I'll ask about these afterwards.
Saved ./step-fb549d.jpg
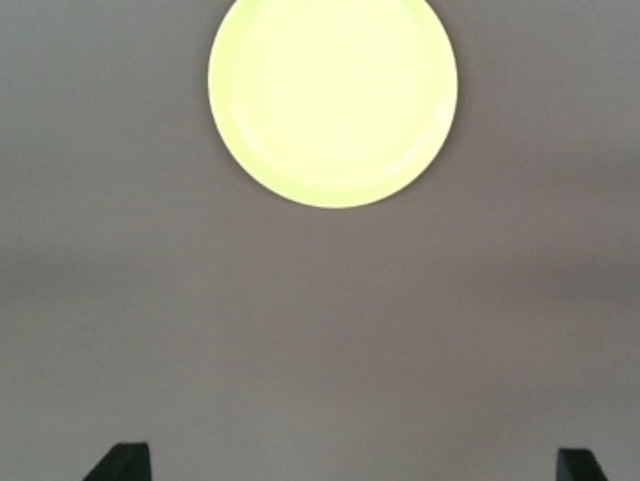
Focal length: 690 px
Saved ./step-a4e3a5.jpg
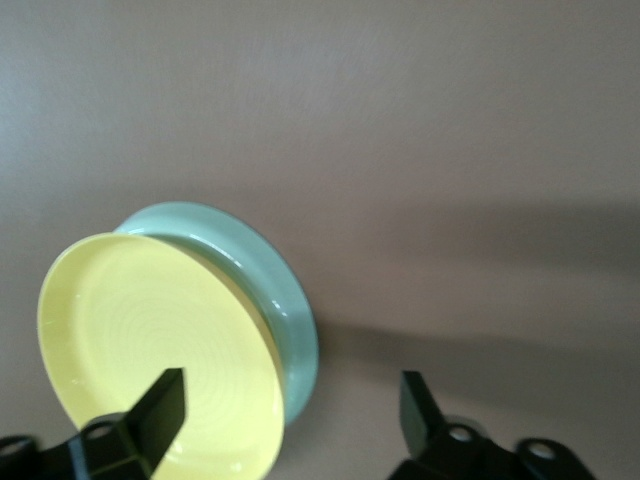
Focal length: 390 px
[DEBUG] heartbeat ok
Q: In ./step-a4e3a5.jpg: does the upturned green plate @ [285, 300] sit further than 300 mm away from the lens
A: no
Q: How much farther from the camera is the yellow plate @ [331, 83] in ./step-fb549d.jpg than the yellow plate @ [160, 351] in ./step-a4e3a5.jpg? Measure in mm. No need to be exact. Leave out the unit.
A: 265
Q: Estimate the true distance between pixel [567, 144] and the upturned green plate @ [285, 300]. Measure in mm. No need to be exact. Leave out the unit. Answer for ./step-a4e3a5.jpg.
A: 164
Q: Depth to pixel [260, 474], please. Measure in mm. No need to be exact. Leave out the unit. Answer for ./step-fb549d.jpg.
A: 650
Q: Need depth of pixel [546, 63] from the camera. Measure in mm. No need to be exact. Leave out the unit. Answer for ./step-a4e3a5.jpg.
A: 170
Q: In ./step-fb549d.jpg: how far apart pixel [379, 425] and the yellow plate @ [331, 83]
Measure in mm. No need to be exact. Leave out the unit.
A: 306
